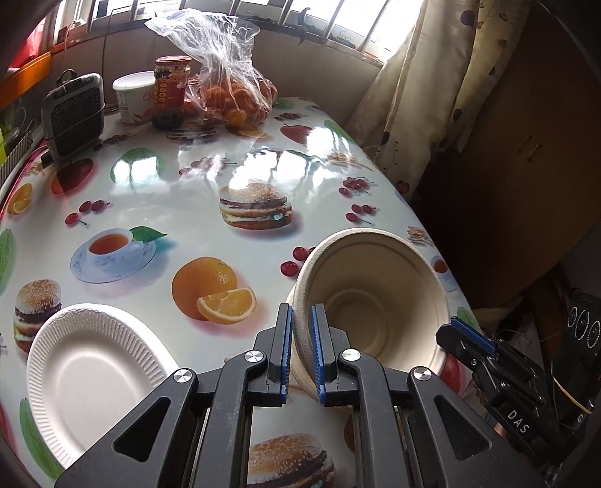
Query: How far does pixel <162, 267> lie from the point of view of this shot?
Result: 198 mm
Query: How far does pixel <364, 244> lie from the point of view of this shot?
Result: 167 mm
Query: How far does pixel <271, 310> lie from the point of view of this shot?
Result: 215 mm
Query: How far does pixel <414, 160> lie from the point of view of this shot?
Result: 538 mm
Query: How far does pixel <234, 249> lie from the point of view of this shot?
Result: 239 mm
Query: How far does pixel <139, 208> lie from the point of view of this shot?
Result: 223 mm
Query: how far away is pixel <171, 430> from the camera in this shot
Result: 41 mm
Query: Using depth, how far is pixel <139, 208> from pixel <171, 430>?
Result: 258 mm
